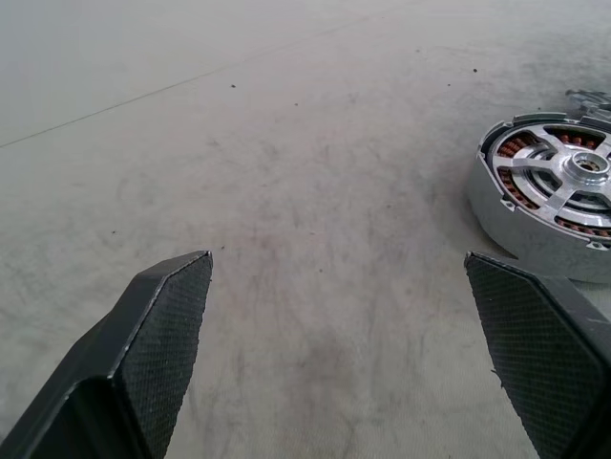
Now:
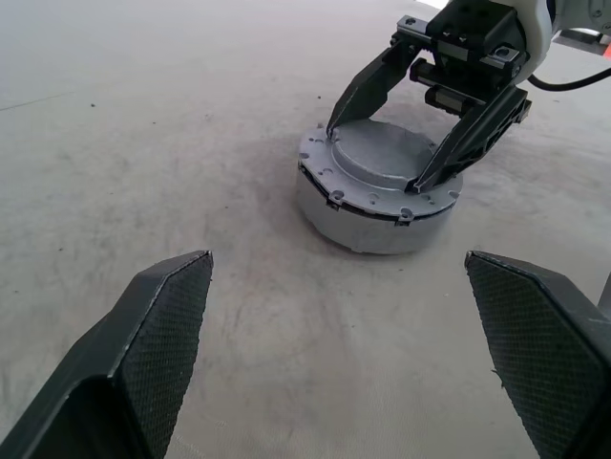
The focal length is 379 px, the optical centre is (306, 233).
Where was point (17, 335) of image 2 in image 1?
hidden
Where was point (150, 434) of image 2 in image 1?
on the gripper
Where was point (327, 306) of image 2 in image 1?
hidden
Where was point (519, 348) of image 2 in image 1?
on the gripper
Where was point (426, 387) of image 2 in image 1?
out of view
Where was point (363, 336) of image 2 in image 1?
hidden
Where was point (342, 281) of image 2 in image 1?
hidden
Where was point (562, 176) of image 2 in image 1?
out of view
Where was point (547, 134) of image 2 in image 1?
out of view
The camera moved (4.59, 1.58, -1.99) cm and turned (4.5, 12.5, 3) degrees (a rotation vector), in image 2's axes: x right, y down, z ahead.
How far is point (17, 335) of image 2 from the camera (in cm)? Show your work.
Match in image 1: hidden, so can't triangulate
Depth by eye ≈ 15.6 cm
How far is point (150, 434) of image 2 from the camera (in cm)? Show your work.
Match in image 1: it moves with the camera, so can't triangulate
Depth by eye ≈ 6.4 cm
